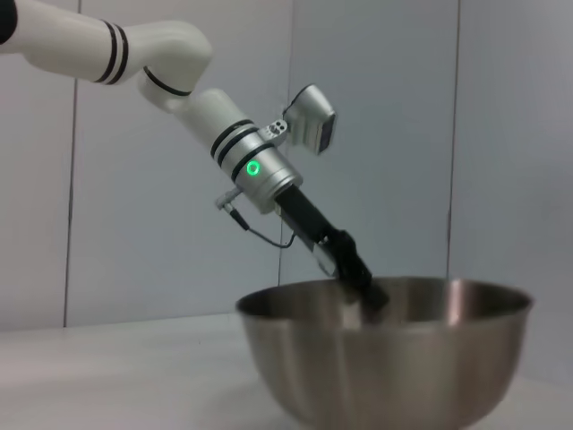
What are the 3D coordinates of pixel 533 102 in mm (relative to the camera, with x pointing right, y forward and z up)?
(302, 687, 143)

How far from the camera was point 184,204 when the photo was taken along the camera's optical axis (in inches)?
37.31

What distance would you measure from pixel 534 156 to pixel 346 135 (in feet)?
1.138

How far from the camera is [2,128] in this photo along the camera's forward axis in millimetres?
776

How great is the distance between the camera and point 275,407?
1.743 ft

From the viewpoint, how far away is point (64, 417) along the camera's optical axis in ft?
1.567

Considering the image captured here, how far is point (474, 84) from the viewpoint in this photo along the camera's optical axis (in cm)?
75.4

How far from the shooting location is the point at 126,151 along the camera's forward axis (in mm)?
881

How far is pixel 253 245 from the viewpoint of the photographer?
3.427 ft

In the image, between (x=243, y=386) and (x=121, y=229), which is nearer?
(x=243, y=386)

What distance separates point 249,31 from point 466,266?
1.876 ft

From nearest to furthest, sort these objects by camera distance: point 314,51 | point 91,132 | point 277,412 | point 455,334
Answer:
point 455,334
point 277,412
point 91,132
point 314,51

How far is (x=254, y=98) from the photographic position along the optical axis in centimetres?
101.3

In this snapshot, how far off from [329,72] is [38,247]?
1.867ft

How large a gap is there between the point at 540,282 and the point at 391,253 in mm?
242

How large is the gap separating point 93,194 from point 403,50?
53.7 centimetres

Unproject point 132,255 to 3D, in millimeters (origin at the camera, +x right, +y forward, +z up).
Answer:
(-265, 899, -65)

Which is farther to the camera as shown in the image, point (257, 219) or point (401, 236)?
point (257, 219)

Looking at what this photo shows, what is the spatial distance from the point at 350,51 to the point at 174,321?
55.7cm

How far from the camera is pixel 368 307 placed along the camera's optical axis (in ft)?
1.805

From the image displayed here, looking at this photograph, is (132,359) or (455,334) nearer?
(455,334)

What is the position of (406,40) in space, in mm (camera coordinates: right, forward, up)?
(179, 854, 275)

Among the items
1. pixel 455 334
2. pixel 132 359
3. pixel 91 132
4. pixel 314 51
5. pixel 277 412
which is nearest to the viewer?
pixel 455 334
